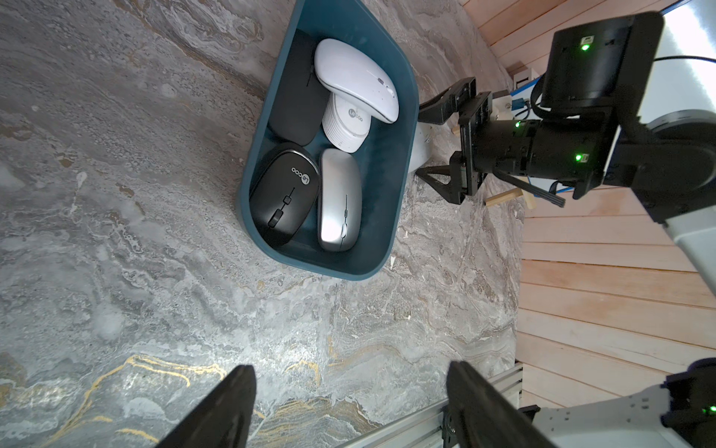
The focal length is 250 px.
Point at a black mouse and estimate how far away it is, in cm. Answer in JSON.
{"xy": [284, 192], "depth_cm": 23.0}
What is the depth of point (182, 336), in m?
0.208
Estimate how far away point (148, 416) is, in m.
0.195
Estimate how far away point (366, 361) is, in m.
0.336
